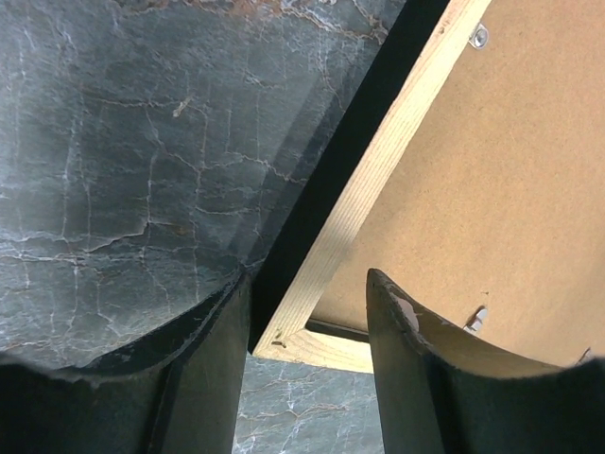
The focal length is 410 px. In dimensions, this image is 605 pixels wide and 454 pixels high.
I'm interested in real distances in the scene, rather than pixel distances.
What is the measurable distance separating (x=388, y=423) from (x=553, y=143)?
169mm

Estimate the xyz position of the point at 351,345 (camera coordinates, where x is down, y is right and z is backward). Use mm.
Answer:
(53, 22, -181)

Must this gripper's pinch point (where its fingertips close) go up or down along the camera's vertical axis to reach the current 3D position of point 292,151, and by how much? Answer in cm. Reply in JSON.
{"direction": "up", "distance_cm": 4.5}

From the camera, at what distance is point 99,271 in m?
0.12

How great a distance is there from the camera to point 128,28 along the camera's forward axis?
4.11 inches

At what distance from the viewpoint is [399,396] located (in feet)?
0.30

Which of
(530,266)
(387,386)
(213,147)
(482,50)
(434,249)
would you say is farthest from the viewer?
(530,266)

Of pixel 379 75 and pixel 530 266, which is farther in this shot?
pixel 530 266

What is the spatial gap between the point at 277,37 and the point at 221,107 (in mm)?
27

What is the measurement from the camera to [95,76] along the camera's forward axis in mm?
105

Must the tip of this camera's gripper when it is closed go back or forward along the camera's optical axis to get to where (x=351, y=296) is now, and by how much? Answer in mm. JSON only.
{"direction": "forward", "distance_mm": 25}

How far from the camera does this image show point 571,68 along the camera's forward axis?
0.600ft

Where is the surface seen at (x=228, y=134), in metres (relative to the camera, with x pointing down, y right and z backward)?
(-0.029, -0.023, -0.128)

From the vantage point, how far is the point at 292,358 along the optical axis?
16.4cm

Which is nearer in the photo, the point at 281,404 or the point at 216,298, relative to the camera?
the point at 216,298

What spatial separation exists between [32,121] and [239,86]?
0.181ft

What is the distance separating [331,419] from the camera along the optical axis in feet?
0.70

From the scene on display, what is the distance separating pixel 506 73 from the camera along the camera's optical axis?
16.5 cm

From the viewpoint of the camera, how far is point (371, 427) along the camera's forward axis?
236mm

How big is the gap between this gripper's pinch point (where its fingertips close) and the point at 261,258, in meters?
0.02

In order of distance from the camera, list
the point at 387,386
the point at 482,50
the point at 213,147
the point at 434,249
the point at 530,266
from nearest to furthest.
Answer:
the point at 387,386
the point at 213,147
the point at 482,50
the point at 434,249
the point at 530,266

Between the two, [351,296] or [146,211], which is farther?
[351,296]

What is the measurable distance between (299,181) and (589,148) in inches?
6.89

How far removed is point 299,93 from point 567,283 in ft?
0.79

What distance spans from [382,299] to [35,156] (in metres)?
0.10

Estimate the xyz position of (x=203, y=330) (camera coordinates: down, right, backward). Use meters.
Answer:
(0.023, -0.022, -0.090)

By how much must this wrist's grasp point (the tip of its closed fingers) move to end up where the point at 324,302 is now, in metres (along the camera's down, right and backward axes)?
(0.012, 0.008, -0.019)
